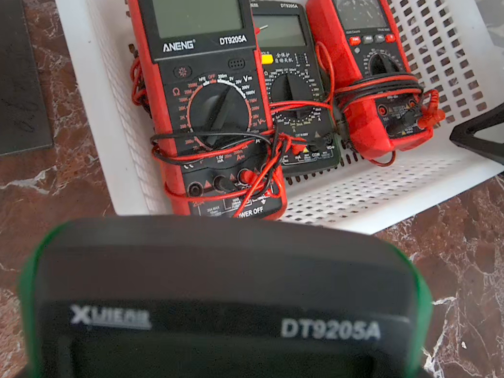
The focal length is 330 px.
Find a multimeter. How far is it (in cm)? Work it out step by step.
Location: (214, 145)
Opposite edges: (147, 101), (263, 78)
Span in pixels = √((263 − 147)² + (101 − 78)²) = 118 px
True span ≈ 8.4 cm
Depth = focal length × true span / span in pixels = 330 × 8.4 / 118 = 23.5 cm
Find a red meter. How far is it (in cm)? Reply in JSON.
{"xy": [392, 113], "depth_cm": 31.0}
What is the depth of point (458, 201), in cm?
39.7
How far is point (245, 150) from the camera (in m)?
0.235
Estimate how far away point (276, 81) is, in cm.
30.7
